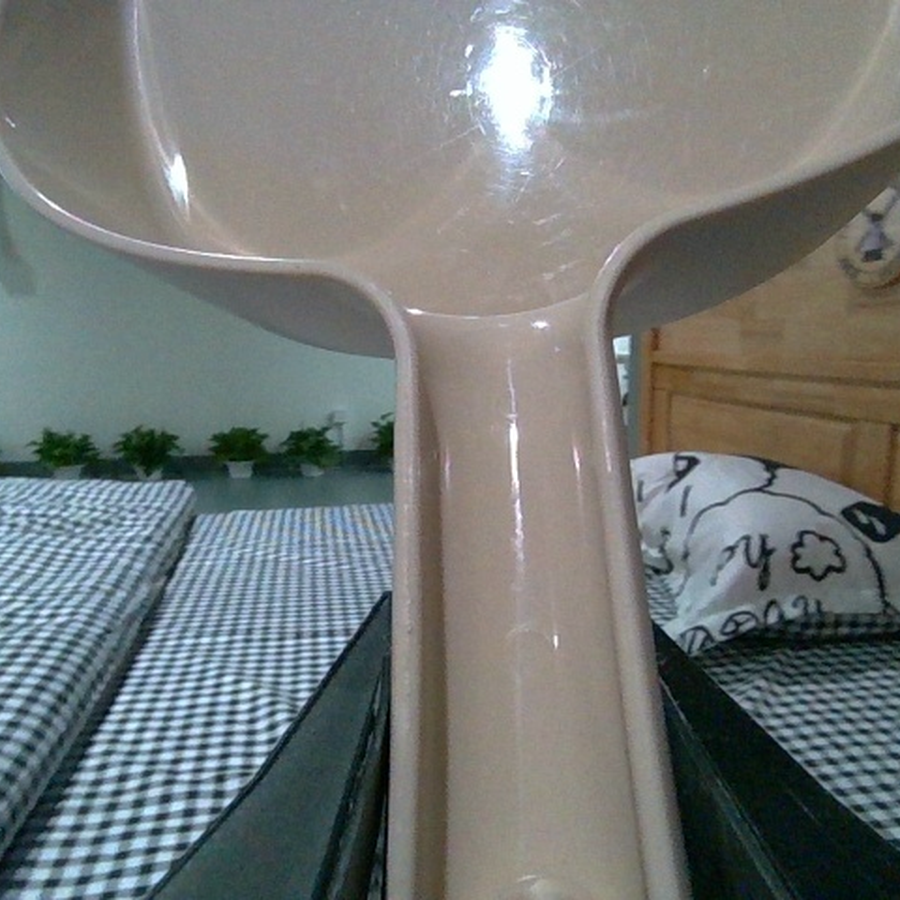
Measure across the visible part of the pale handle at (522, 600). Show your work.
True size ≈ 2.6 cm
Endpoints: (396, 600), (640, 600)
Apparent size = 640 - 396 = 244 px
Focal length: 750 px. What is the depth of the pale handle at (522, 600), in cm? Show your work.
Depth = focal length · true size / apparent size = 750 · 2.6 / 244 = 8.0 cm
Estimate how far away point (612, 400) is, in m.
0.089
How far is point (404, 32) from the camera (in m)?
0.183
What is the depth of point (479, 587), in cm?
9.0
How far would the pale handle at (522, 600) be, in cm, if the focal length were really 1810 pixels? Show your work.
Depth = focal length · true size / apparent size = 1810 · 2.6 / 244 = 19.3 cm
